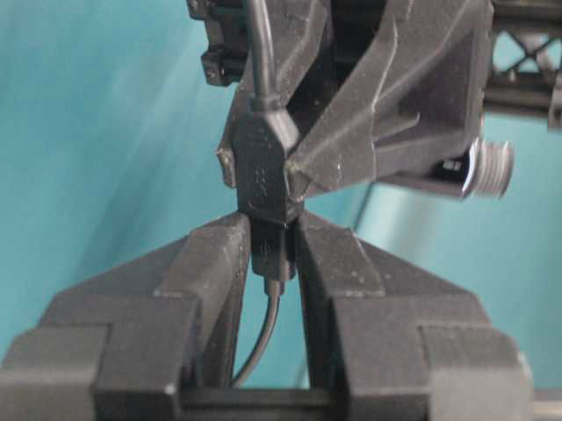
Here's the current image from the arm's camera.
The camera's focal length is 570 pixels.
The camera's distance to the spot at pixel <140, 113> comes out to 0.276 metres.
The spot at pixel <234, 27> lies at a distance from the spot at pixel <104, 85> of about 0.107 metres.
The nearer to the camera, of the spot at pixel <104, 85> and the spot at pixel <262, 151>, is the spot at pixel <262, 151>.
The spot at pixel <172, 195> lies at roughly 0.319 metres from the camera.
